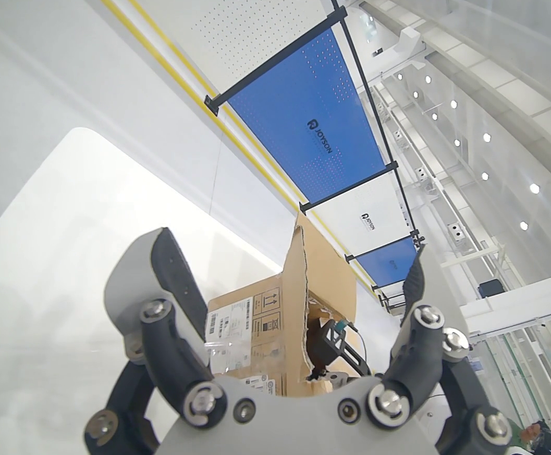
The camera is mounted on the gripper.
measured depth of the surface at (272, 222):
228.4 centimeters
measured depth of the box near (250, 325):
35.9 centimeters
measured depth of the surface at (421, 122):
894.6 centimeters
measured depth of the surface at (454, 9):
747.2 centimeters
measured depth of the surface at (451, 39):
823.9 centimeters
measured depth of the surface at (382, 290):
506.0 centimeters
